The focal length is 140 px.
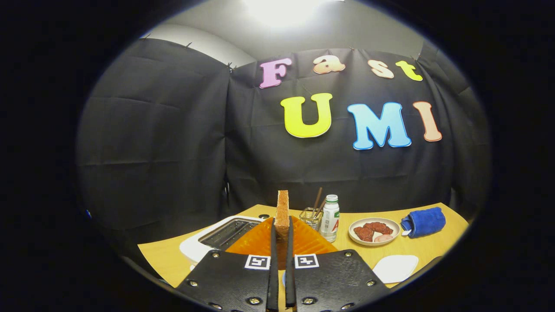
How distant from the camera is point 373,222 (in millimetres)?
407

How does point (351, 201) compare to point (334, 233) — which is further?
point (351, 201)

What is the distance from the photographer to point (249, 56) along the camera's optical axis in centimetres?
119.0

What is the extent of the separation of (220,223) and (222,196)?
74.9 cm

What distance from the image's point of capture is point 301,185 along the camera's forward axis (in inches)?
30.61

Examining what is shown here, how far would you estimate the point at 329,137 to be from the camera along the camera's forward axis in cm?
73.0

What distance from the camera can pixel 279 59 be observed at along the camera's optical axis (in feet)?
2.86

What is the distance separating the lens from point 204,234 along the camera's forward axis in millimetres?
224

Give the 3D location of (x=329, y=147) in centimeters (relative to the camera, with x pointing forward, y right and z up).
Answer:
(72.6, 26.1, 6.2)

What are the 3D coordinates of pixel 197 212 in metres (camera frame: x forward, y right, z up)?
(0.725, -0.551, -0.408)

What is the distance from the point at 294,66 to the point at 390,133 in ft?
2.80

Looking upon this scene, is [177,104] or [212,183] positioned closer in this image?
[177,104]

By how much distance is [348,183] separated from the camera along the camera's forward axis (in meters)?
0.67

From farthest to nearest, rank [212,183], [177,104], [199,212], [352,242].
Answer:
[212,183] > [199,212] > [177,104] > [352,242]

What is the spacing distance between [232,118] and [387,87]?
1.12 m

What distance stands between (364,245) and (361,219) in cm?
15.3

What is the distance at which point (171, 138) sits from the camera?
2.011 ft

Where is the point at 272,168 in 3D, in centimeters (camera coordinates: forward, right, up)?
(84.9, -5.6, -7.6)

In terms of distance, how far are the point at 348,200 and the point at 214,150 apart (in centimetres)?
92.7

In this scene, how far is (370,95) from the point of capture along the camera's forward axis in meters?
0.62

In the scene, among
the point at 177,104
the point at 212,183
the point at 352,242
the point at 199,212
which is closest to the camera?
the point at 352,242

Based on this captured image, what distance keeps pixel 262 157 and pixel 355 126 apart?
1.953ft

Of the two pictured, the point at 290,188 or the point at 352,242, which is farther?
the point at 290,188
